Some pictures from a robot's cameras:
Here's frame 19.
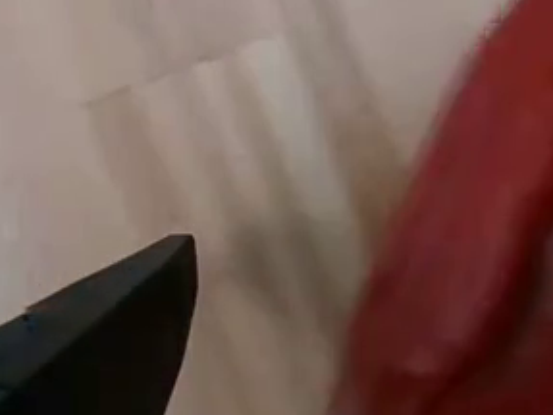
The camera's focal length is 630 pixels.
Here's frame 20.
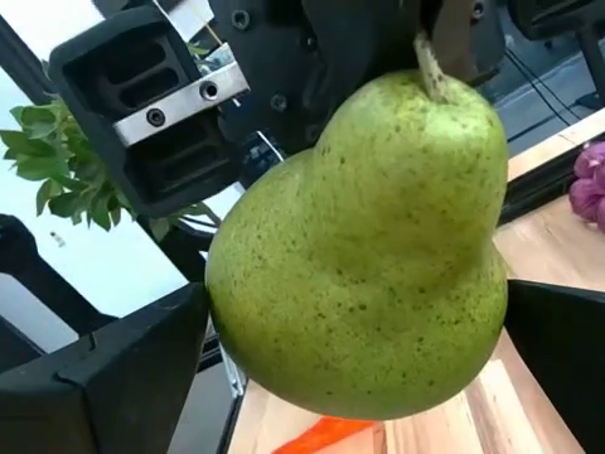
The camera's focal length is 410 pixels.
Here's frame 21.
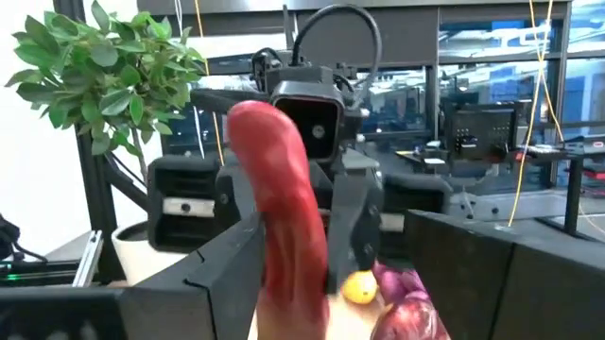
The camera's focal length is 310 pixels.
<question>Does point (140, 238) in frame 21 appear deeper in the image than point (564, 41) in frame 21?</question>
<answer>No</answer>
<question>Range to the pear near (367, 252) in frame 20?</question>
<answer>Close to 8.1 cm.</answer>
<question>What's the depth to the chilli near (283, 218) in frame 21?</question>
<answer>Somewhere near 11.1 cm.</answer>
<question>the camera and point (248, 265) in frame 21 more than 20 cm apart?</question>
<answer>No</answer>
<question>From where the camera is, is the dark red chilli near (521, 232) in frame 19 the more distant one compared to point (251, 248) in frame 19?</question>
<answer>No</answer>
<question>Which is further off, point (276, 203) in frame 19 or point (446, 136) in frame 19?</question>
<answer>point (276, 203) in frame 19</answer>
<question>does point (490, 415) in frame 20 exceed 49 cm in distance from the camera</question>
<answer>No</answer>
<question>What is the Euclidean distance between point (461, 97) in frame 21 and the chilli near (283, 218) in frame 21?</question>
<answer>It's about 410.4 cm.</answer>
